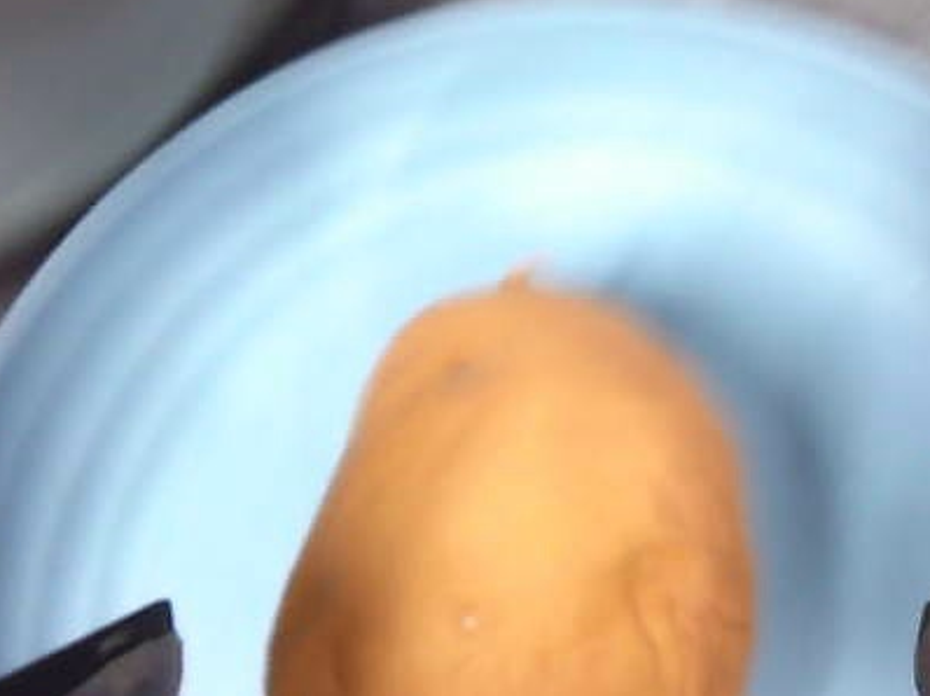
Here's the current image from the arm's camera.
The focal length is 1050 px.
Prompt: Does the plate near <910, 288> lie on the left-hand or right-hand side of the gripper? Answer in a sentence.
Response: To line up with the plate near <910, 288>, the gripper must shift right.

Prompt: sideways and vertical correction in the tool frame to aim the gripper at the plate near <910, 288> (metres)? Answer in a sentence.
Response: To line the gripper up with the plate near <910, 288> in its own frame, it should move 0.057 metres right and 0.032 metres up.

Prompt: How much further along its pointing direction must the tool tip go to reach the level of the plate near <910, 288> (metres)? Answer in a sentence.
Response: The along-axis distance from the fingertips to the plate near <910, 288> works out to 0.050 metres.

